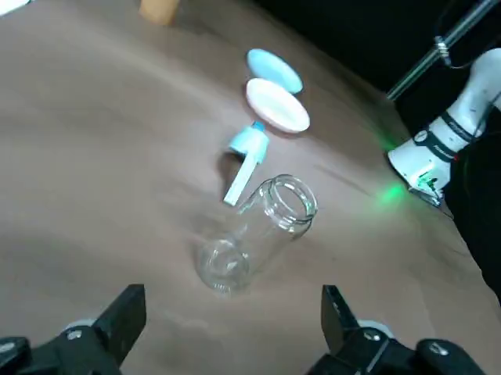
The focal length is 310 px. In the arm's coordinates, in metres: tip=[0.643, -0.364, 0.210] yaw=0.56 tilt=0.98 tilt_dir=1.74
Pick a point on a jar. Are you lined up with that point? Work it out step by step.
Jar: at (277, 214)
Spot straight below the gripper: (137, 372)
Offset right in the picture ≈ 0.070 m
Offset up in the picture ≈ 0.121 m
Picture right, in the arm's axes = (cos(yaw), sin(yaw)) = (cos(0.56), sin(0.56)) = (0.847, 0.531)
Picture up, in the arm's axes = (-sin(yaw), cos(yaw)) = (-0.531, 0.847)
Move = offset right × picture right + offset up × picture up = 0.070 × (0.847, 0.531) + 0.121 × (-0.531, 0.847) = (-0.005, 0.140) m
Goal = tip + move = (0.643, -0.364) + (-0.005, 0.140) = (0.638, -0.224) m
Length of the move = √((-0.005)² + 0.140²) = 0.140 m
Lined up (within 0.02 m)? 0.140 ≥ 0.02, so no
